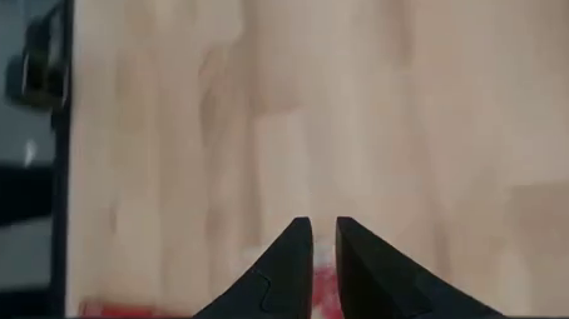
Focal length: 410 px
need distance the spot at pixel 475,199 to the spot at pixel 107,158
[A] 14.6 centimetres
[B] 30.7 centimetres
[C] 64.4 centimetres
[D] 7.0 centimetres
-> [B]
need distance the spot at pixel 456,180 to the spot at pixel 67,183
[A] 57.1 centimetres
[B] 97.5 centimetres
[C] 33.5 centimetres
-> [C]
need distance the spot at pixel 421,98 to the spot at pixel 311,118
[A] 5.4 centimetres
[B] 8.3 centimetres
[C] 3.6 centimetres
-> [B]
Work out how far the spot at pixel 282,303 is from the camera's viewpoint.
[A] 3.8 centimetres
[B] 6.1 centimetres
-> [B]
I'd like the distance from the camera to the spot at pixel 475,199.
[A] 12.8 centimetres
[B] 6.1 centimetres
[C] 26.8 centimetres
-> [C]
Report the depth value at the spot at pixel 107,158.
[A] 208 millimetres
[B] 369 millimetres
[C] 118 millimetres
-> [B]
